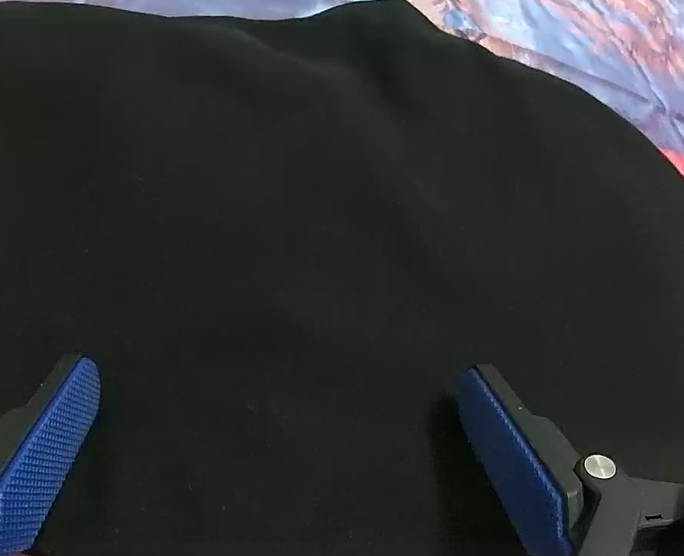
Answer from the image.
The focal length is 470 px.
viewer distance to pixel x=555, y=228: 6in.
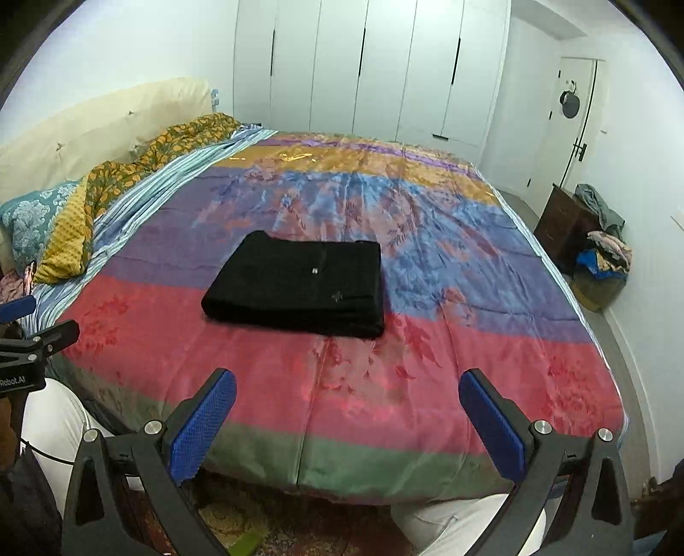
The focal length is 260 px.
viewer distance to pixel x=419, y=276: 22in.
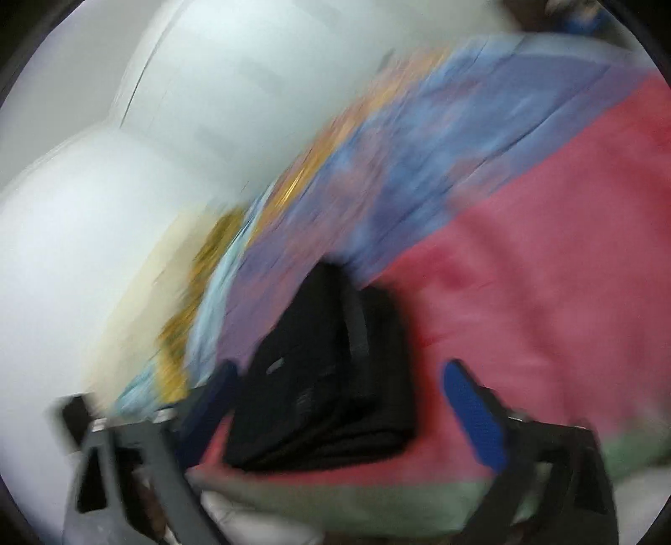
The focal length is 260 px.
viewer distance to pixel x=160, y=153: 79in.
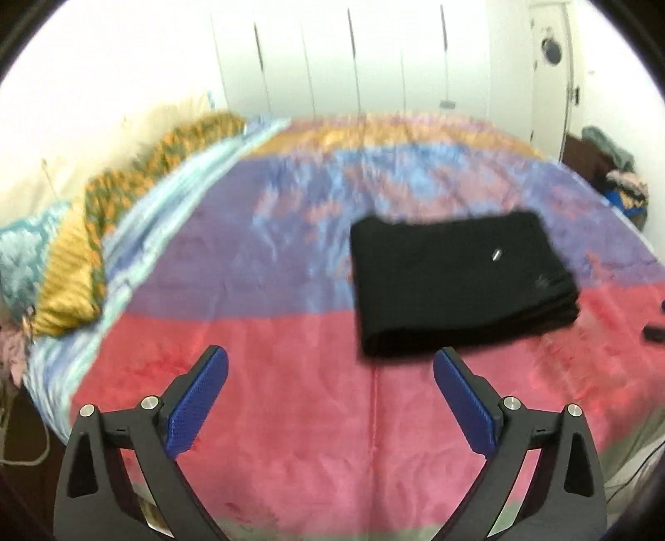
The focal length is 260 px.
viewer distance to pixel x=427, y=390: 9in.
